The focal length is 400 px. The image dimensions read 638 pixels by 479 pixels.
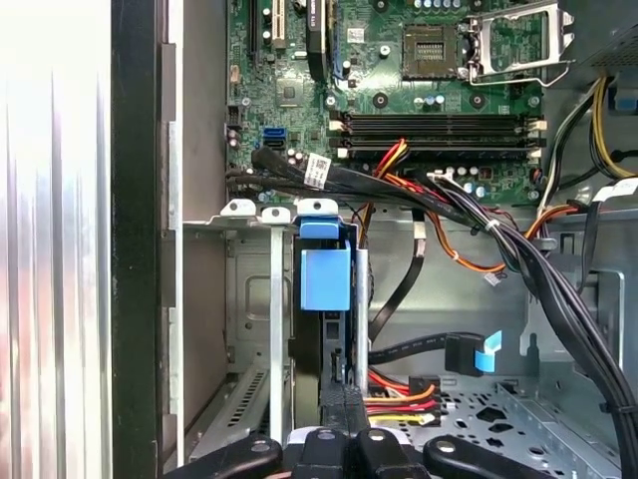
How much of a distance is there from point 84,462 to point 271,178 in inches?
11.91

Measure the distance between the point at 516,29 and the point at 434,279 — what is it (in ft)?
0.67

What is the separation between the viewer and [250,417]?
0.744 feet

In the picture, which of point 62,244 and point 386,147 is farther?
point 62,244

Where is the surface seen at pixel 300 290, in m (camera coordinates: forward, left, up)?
(0.172, 0.007, -0.020)

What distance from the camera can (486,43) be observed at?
0.30 metres

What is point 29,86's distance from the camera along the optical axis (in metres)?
0.33

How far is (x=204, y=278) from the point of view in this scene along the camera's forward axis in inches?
10.51

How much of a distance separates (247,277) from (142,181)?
0.18 meters

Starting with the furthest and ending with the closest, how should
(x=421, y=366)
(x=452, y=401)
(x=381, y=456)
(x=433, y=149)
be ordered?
(x=421, y=366) → (x=452, y=401) → (x=433, y=149) → (x=381, y=456)

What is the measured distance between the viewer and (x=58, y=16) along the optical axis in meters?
0.33

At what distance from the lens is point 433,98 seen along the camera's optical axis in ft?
0.98

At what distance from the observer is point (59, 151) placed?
332mm

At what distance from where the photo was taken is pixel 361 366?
181mm

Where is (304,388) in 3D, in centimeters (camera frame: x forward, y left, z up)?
(17.6, 0.6, -6.5)

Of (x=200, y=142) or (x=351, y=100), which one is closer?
(x=200, y=142)

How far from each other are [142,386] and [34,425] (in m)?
0.27

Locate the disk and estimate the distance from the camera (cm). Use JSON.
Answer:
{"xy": [326, 280], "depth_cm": 17.0}
